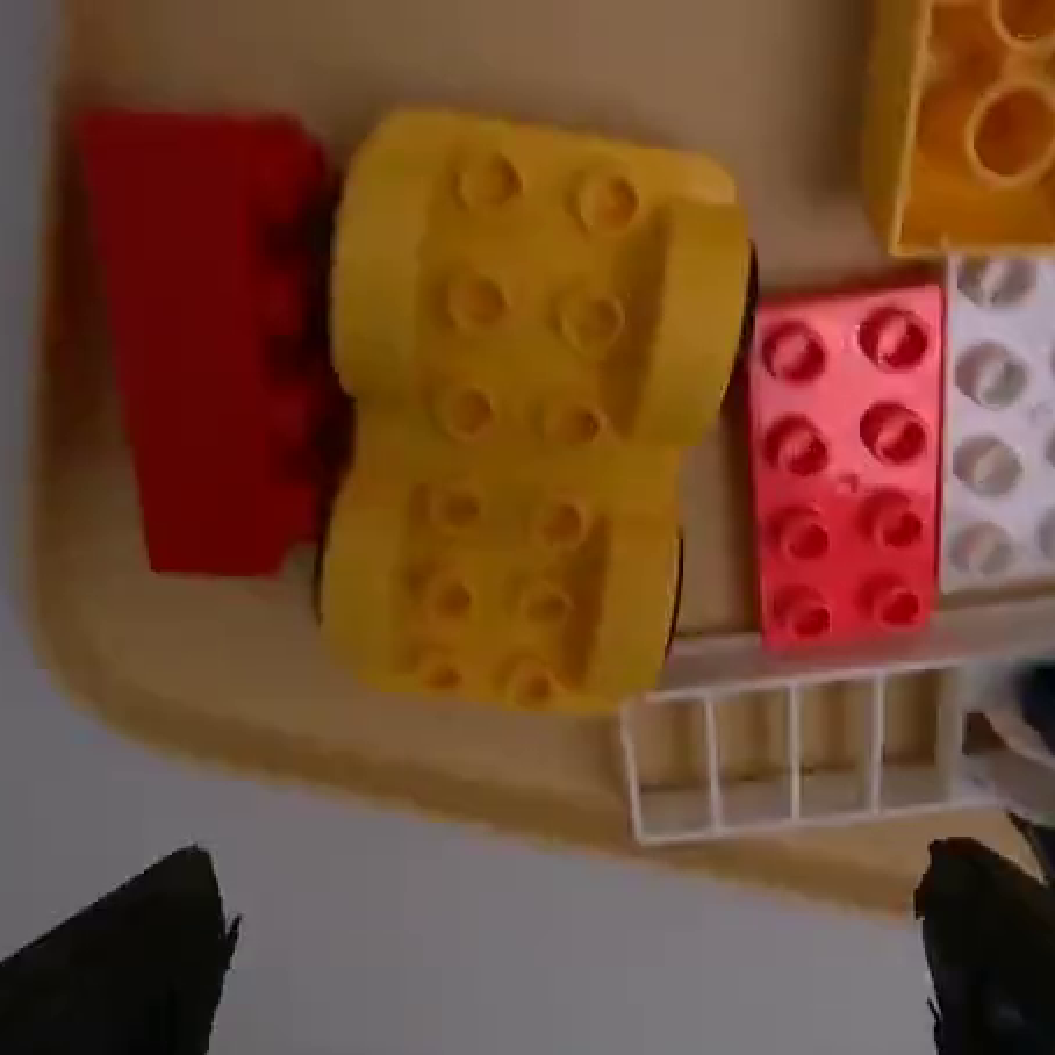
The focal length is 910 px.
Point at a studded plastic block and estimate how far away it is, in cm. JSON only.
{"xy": [540, 289], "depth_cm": 12.7}
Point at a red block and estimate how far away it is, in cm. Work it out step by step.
Location: (210, 207)
Edge pixels: (197, 116), (273, 570)
Size in the image = √((273 - 197)² + (570 - 116)²) = 460 px
Physical size ≈ 6.2 cm
Distance from the camera = focal length · physical size / size in the image = 910 · 6.2 / 460 = 12.3 cm
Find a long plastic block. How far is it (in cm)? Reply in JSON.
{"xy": [1046, 331], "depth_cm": 14.5}
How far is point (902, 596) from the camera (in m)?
0.164
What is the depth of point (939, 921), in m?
0.091
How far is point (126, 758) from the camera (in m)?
0.195
